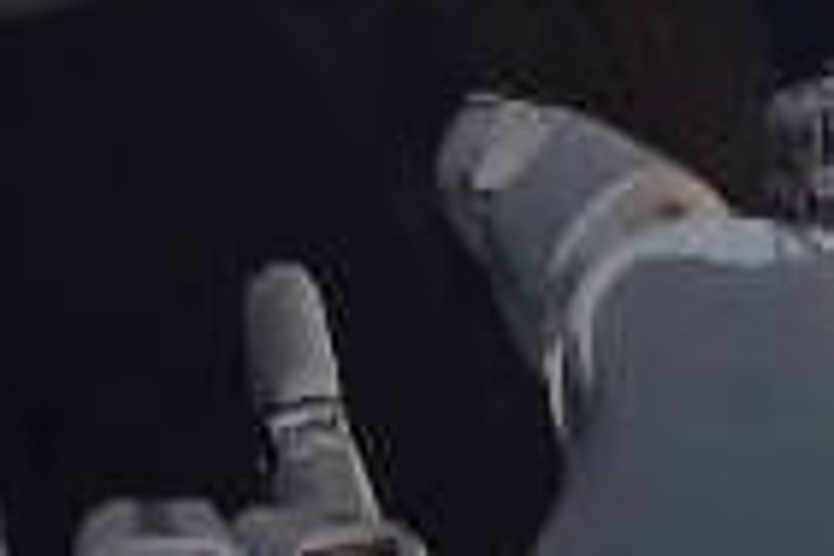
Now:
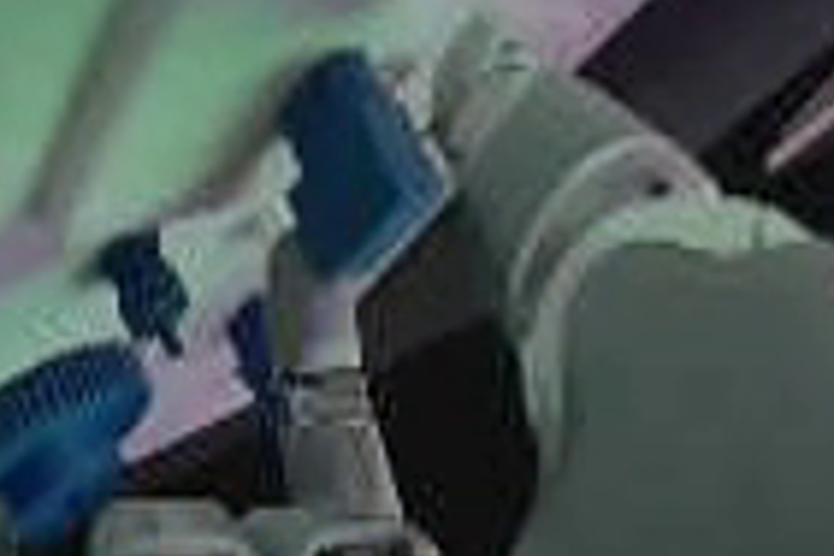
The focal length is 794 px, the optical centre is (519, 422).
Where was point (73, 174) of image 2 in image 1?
out of view
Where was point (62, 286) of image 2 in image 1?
out of view
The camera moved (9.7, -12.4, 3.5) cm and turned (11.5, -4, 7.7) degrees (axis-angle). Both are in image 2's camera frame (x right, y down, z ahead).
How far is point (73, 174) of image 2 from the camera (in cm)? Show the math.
In image 1: out of view, so can't triangulate
Depth ≈ 10.6 cm
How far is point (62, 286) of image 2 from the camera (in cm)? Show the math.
In image 1: out of view, so can't triangulate
Depth ≈ 14.1 cm
